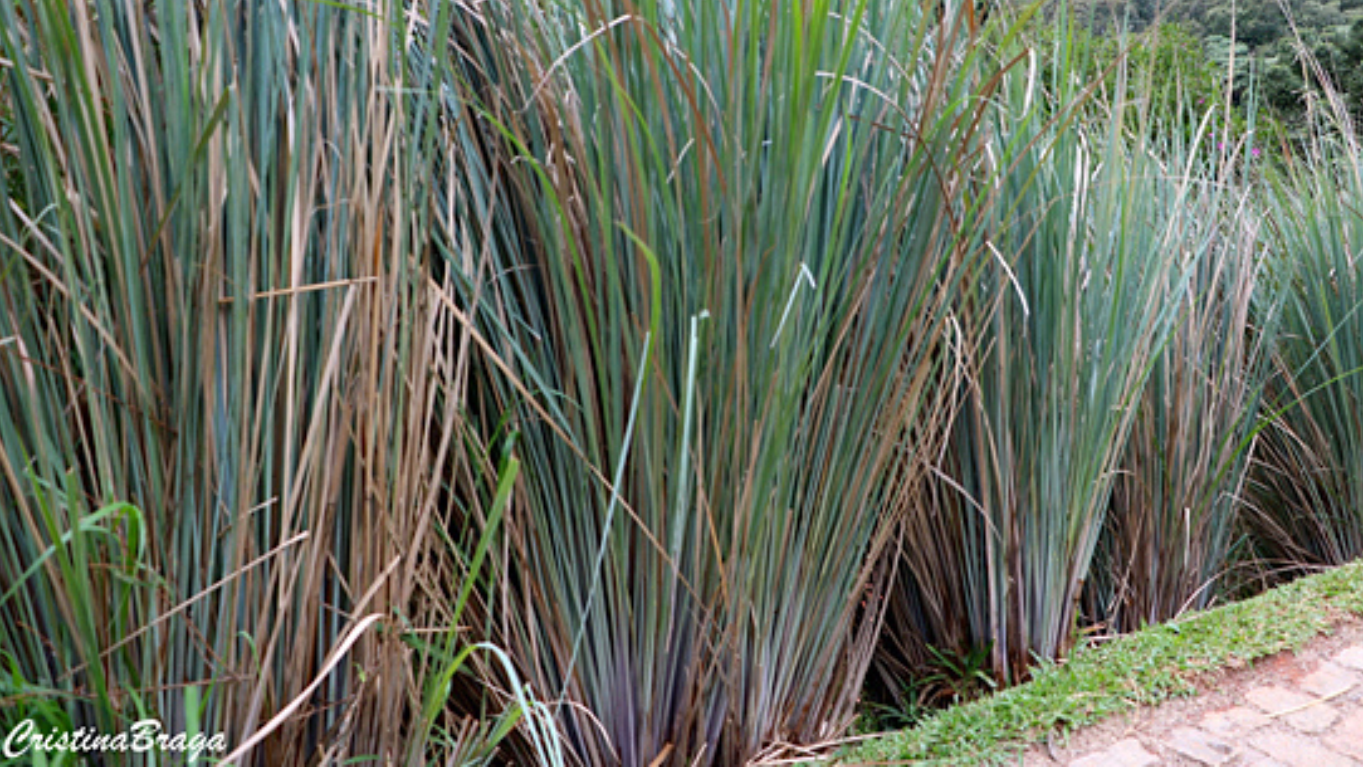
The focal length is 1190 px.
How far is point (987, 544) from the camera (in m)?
3.155
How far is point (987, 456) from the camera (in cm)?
315.4
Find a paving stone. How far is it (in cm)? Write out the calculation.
Pixel: (1293, 707)
Opposite edges: (1248, 692), (1334, 720)
Span in the image = √((1334 − 1248)² + (720 − 692)²) = 90 px
Physical span ≈ 22.8 cm
Depth = focal length × physical span / span in the image = 1190 × 22.8 / 90 = 301.5 cm
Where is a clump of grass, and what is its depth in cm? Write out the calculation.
Pixel: (1044, 386)
Opposite edges: (899, 692), (1115, 84)
Span in the image = √((1115 − 899)² + (692 − 84)²) = 645 px
Physical span ≈ 175.1 cm
Depth = focal length × physical span / span in the image = 1190 × 175.1 / 645 = 323.1 cm
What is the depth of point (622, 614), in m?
2.436
